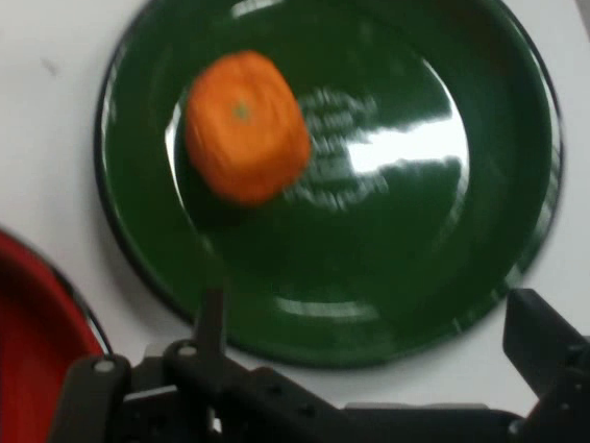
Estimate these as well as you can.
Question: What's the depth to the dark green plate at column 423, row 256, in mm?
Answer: 313mm from the camera.

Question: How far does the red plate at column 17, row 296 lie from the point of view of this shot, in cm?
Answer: It's 29.3cm away.

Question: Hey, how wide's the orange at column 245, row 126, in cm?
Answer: 5.7cm wide.

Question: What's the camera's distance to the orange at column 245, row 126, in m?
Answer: The depth is 0.285m.

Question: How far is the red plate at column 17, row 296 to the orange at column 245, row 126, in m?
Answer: About 0.131m, straight-line.

